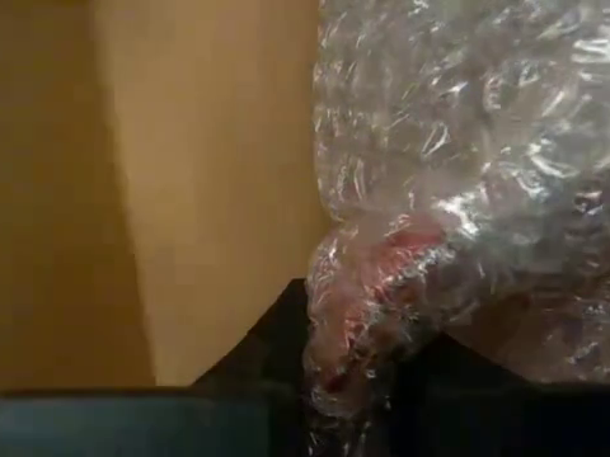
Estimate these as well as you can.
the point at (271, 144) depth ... 9 in
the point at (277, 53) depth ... 8 in
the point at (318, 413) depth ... 3 in
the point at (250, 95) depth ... 9 in
